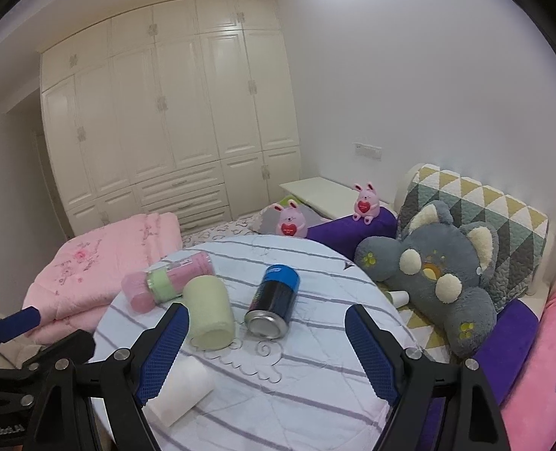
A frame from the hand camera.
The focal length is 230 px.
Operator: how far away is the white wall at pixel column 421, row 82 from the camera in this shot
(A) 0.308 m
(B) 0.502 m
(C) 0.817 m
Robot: C
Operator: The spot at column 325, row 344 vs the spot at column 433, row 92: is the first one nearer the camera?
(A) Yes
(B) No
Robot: A
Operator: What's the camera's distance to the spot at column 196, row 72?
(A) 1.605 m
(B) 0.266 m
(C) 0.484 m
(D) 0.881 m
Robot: A
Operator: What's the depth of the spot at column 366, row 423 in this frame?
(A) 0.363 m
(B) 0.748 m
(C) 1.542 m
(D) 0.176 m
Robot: D
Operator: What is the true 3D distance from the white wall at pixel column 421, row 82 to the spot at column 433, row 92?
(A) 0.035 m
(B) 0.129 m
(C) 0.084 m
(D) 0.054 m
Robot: C
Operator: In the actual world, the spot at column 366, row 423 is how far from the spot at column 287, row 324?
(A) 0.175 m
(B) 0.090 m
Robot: A
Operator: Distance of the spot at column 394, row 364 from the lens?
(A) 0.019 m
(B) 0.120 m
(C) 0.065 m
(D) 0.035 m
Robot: C
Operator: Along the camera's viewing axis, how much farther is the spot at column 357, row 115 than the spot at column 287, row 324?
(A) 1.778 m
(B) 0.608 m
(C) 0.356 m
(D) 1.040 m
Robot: D
